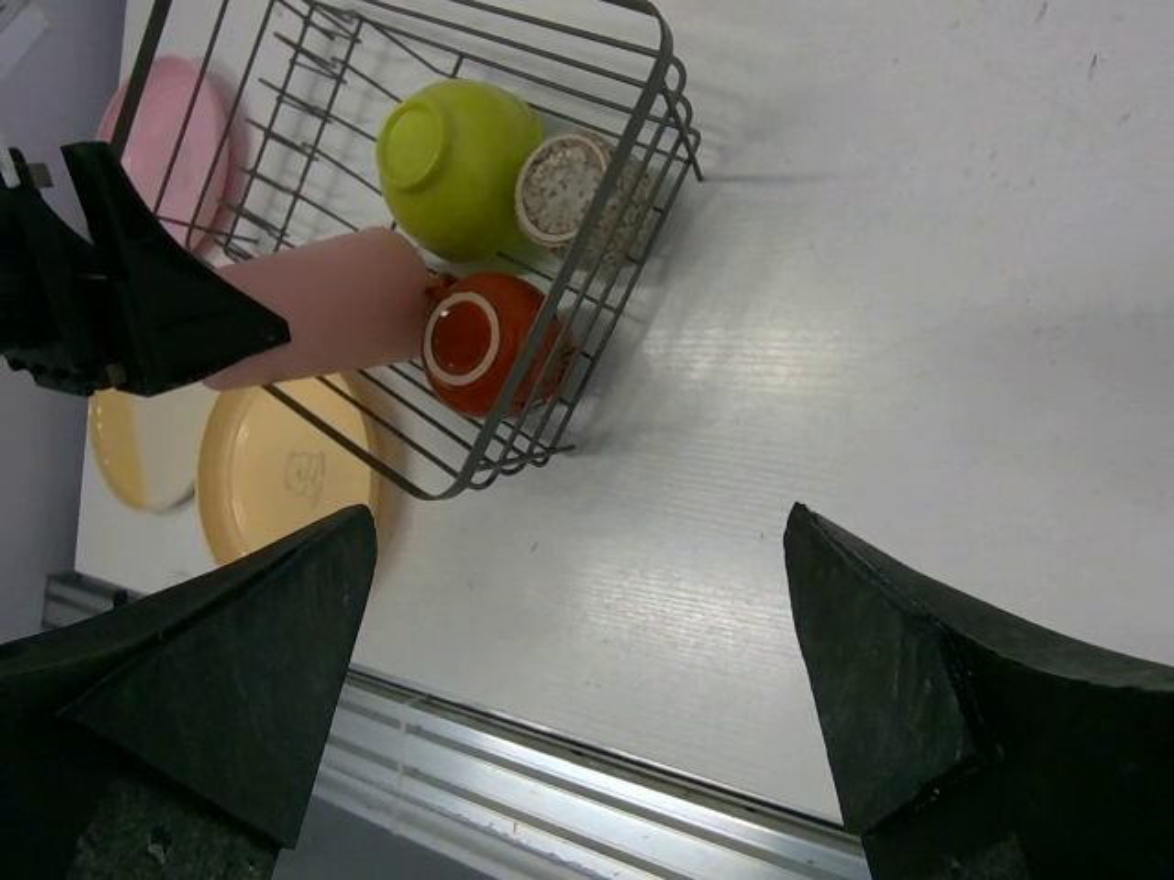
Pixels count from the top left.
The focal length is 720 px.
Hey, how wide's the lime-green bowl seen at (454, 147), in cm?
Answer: Roughly 8.5 centimeters
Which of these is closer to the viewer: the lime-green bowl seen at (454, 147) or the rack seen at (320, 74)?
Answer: The lime-green bowl
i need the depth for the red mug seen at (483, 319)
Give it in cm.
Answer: Roughly 37.8 centimeters
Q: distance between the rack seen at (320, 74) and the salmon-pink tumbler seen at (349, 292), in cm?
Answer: Roughly 27.8 centimeters
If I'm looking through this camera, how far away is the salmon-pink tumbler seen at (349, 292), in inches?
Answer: Roughly 16.0 inches
